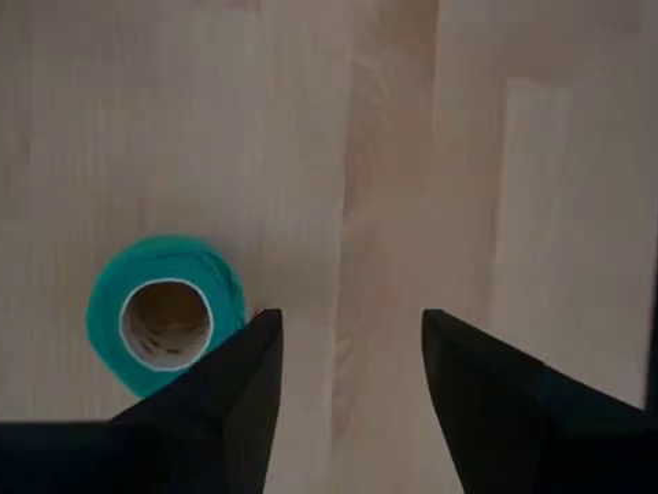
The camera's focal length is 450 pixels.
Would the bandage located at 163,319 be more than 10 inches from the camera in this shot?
No
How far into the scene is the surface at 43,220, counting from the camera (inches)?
About 6.5 inches.
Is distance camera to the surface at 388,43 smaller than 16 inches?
Yes
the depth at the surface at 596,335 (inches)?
It's 10.5 inches away.
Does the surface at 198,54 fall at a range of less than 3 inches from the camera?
No
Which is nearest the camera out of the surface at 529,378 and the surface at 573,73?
The nearer one is the surface at 529,378.
